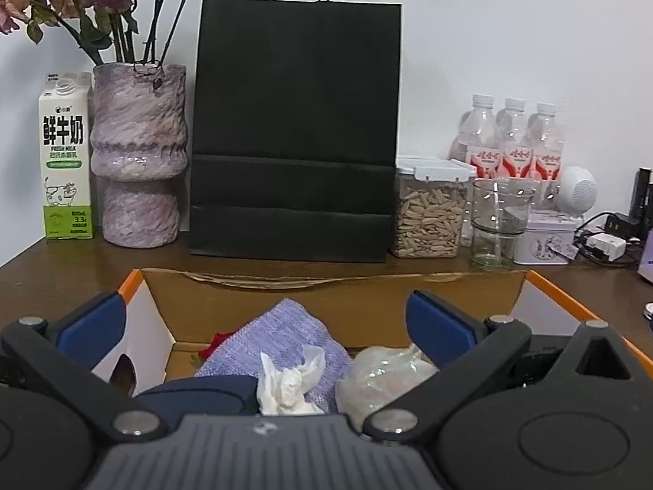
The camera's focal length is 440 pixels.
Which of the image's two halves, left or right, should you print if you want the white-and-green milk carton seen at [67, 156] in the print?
left
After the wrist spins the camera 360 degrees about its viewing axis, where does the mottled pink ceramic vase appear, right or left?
left
